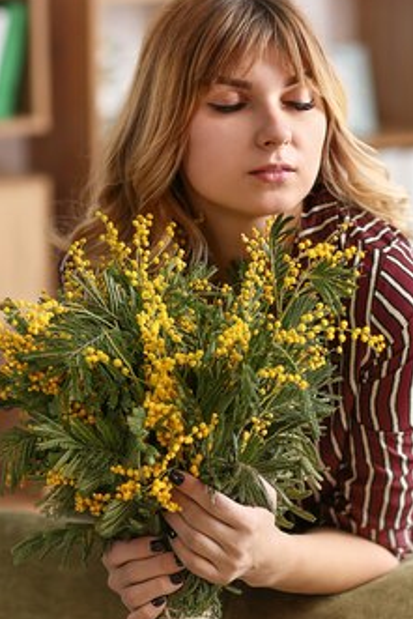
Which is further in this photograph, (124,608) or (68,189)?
(68,189)

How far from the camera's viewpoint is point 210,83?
1850mm

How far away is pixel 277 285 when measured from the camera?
1.70 m

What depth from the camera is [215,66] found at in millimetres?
1843

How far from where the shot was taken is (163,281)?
165 centimetres

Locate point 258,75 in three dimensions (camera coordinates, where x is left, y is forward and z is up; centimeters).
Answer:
(-5, 184, 21)

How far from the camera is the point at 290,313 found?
1674 millimetres

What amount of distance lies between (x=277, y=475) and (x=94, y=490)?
159 millimetres

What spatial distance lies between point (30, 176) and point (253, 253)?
2810mm

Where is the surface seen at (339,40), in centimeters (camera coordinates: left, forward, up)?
(-33, 501, 66)

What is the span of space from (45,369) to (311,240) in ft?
1.11

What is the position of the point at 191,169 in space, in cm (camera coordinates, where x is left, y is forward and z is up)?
(1, 189, 13)

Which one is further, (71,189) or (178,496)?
(71,189)

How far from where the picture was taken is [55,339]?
5.37 feet

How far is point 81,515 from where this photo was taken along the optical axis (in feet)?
6.01

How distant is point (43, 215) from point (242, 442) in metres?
2.80

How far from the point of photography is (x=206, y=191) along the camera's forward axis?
1876 mm

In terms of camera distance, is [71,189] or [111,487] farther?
[71,189]

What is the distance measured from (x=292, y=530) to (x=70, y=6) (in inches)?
104

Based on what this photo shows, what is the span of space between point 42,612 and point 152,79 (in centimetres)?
51

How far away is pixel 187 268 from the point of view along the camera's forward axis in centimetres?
185
